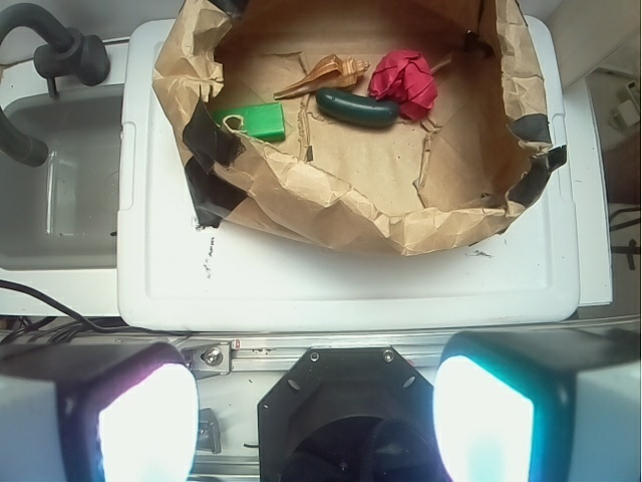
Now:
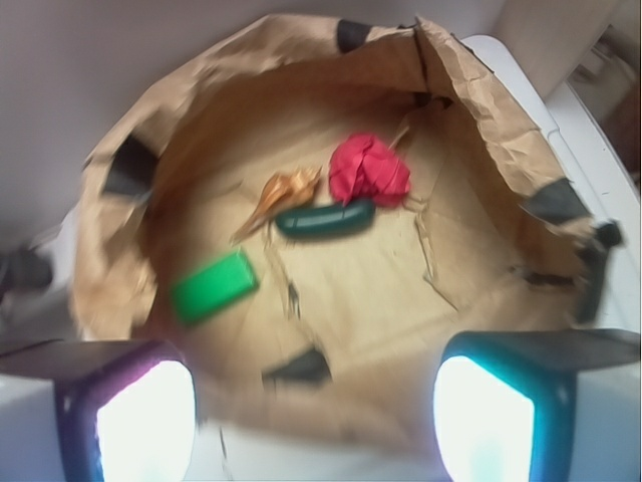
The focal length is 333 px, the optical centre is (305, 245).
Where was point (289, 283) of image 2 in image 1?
[309, 146]
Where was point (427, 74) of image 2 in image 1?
[482, 17]
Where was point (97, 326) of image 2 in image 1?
[174, 89]
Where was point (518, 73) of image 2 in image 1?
[552, 61]
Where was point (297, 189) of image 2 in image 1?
[345, 72]
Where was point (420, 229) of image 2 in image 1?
[426, 145]
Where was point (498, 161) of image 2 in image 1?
[505, 89]
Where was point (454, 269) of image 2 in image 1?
[439, 185]
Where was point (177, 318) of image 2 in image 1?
hidden
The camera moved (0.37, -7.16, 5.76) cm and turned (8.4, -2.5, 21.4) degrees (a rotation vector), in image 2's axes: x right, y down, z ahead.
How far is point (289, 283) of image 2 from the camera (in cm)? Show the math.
In image 1: (309, 146)
Lens distortion: small
Corrected for the turn = (309, 146) rotated by (-8.4, 2.5, -21.4) degrees = (296, 199)
Disparity in y = 199 - 283 = -84 px
Pixels from centre = 199 - 245 = -46 px
Depth = (focal length * move down - pixels from centre * move ahead) / disparity = (333 * (-7.16) - (-46) * 5.76) / (-84) = (-2384.28 - (-264.96)) / (-84) = -2119.32 / (-84) = 25.2 cm
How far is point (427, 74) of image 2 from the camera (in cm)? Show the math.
In image 1: (482, 17)
Lens distortion: too large to triangulate
Estimated depth ~ 19.4 cm
